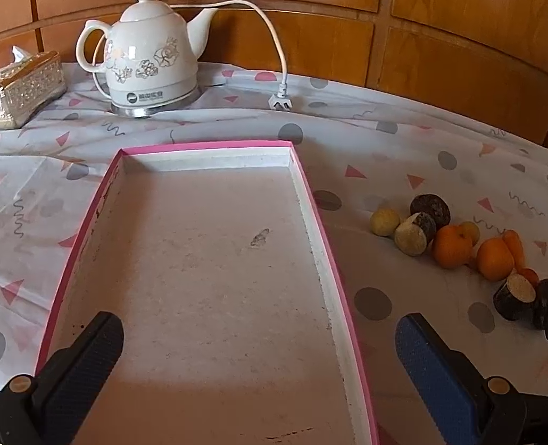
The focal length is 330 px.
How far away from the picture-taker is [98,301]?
0.691 ft

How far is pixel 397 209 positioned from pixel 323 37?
0.33 meters

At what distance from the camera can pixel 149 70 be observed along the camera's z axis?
0.40 m

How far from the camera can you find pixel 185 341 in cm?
19.7

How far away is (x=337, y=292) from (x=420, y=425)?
107 mm

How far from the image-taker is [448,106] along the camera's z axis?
49.1 cm

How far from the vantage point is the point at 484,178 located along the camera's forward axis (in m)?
0.39

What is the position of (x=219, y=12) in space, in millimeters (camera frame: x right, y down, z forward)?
(-89, -361, 473)

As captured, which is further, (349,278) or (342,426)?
(349,278)

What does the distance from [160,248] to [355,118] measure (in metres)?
0.35

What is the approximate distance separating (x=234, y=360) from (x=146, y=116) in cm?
39.0

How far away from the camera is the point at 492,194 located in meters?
0.37

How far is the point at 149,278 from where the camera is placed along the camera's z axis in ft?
0.76

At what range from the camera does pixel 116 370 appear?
0.17m

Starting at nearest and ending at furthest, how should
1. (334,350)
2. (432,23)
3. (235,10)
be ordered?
(334,350) < (432,23) < (235,10)

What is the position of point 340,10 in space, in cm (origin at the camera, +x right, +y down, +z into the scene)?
(11.1, -34.2, 44.0)

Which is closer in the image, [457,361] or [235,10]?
[457,361]

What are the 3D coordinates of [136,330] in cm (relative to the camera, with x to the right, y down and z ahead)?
(-9.2, 7.4, 19.9)

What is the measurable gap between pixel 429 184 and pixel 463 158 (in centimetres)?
9.7

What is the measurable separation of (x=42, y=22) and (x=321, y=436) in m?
0.90

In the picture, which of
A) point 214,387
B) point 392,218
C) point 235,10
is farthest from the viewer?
point 235,10

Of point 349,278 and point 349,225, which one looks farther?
point 349,225

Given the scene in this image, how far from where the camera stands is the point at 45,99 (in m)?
0.48
